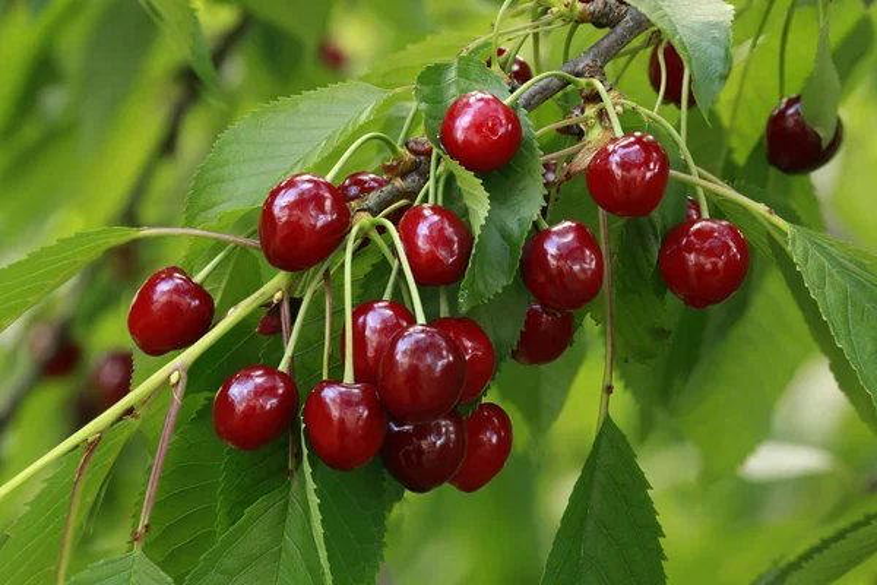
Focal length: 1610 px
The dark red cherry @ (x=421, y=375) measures 0.022 m across.
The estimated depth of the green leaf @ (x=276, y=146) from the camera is 0.436 m.
